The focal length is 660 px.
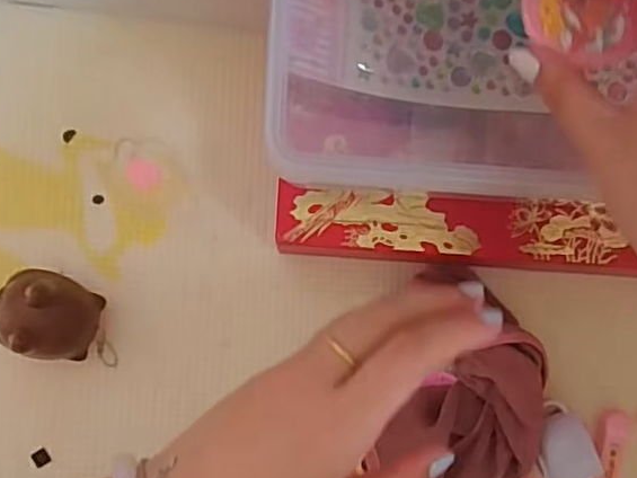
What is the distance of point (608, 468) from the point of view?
1.415 feet

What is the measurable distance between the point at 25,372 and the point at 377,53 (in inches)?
11.51

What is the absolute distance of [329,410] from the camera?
0.741ft

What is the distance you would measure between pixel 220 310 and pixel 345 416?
0.793ft

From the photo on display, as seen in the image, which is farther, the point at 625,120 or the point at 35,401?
the point at 35,401

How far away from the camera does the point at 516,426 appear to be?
1.327 feet

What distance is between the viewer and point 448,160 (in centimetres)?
38.5

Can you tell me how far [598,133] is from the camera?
0.256 m

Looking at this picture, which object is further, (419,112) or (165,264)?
(165,264)

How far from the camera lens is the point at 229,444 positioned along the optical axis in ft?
0.741

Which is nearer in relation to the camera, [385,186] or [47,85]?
[385,186]

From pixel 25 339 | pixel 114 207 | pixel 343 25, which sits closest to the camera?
pixel 343 25

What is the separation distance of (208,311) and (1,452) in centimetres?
15.5

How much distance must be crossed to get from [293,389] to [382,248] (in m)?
0.169

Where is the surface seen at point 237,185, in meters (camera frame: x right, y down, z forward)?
(-0.053, -0.035, 0.456)

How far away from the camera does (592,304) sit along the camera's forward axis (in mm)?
469

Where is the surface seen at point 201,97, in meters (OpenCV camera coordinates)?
(-0.075, -0.092, 0.454)

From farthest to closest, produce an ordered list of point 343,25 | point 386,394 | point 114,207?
point 114,207 > point 343,25 > point 386,394

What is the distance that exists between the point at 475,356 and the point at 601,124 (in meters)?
0.200

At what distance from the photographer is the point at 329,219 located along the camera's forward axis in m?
0.385

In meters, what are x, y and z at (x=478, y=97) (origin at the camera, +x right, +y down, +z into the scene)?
(0.092, -0.079, 0.373)

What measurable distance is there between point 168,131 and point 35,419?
20.7 cm

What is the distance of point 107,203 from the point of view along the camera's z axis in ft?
1.484
